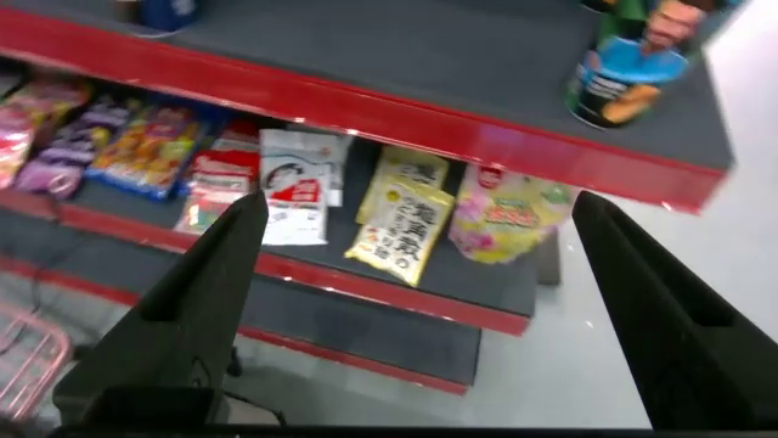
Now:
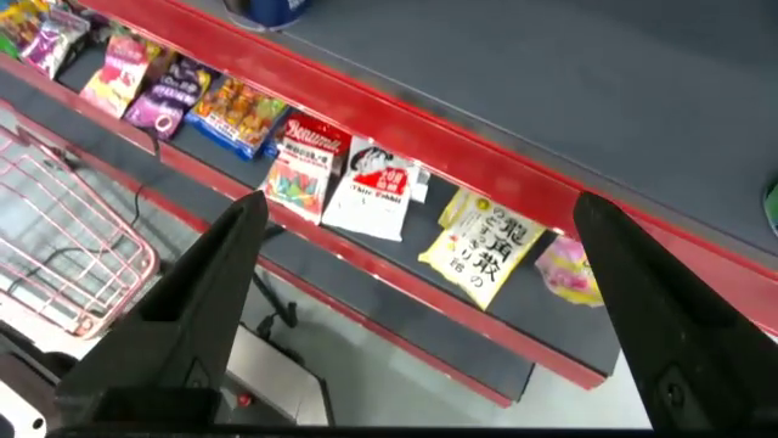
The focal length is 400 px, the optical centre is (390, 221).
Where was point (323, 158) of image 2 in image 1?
[237, 183]
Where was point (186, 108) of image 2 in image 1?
[84, 165]
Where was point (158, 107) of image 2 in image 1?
[52, 169]
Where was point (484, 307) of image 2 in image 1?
[414, 284]
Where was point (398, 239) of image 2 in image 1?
[324, 242]
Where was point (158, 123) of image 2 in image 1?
[54, 184]
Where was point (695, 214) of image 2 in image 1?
[520, 111]
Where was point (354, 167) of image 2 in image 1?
[268, 186]
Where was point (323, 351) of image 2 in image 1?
[275, 392]
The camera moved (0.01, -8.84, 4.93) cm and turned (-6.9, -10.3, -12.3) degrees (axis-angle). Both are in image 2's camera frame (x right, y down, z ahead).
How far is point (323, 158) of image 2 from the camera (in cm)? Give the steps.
Match in image 1: (237, 183)
Lens distortion: small
Without the rotation = (237, 183) rotated by (6.9, 10.3, 12.3) degrees = (328, 113)
Shift in y = 113 - 158 = -45 px
Pixels from centre = 113 - 221 = -108 px
Depth = (focal length × move down - pixels from centre × move ahead) / shift = (400 × (-8.84) - (-108) × 4.93) / (-45) = (-3536 - (-532.44)) / (-45) = -3003.56 / (-45) = 66.7 cm
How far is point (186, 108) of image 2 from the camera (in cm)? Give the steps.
Match in image 1: (84, 165)
Lens distortion: small
Without the rotation = (84, 165) rotated by (6.9, 10.3, 12.3) degrees = (199, 71)
Shift in y = 71 - 108 = -37 px
Pixels from centre = 71 - 221 = -150 px
Depth = (focal length × move down - pixels from centre × move ahead) / shift = (400 × (-8.84) - (-150) × 4.93) / (-37) = (-3536 - (-739.5)) / (-37) = -2796.5 / (-37) = 75.6 cm
